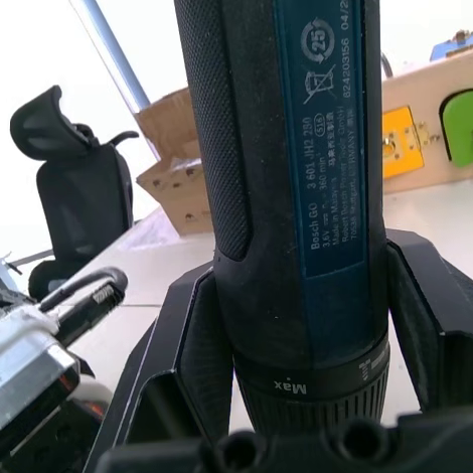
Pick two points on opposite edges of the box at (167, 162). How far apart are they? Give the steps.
Physical span ~ 22.4 cm
Edge pixels: (157, 101), (180, 233)
Span in the image = sqrt((180 - 157)**2 + (233 - 101)**2) = 134 px
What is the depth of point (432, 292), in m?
0.066
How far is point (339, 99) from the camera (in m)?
0.061
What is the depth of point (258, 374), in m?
0.083
